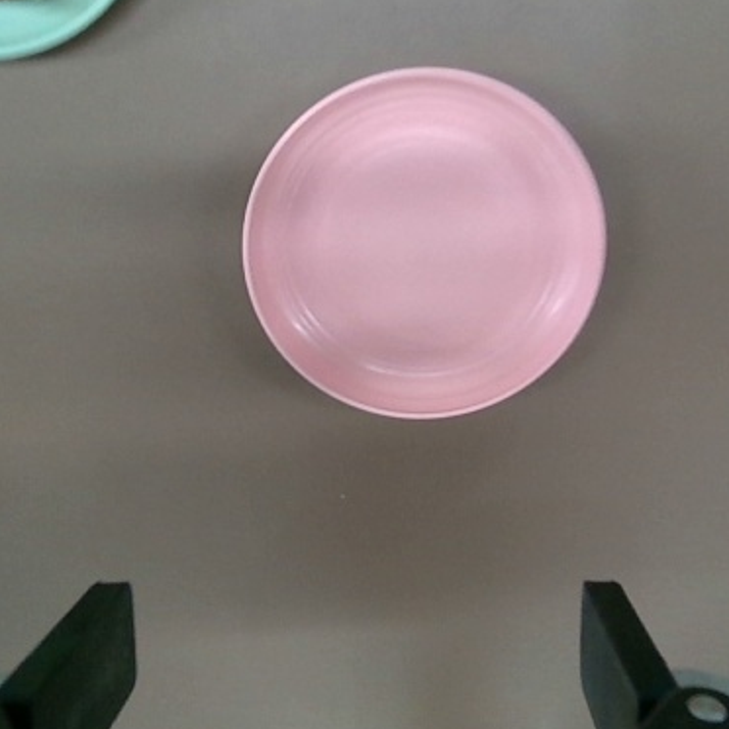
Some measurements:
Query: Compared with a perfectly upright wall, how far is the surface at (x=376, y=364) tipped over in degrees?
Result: 66
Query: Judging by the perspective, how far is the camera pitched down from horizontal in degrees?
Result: 66
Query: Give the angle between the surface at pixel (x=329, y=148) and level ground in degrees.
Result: 22
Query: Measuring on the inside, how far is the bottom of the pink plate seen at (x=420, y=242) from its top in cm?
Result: 1.9
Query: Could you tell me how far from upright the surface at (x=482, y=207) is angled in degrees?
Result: 88
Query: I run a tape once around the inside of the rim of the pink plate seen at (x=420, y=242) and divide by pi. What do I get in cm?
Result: 18.4
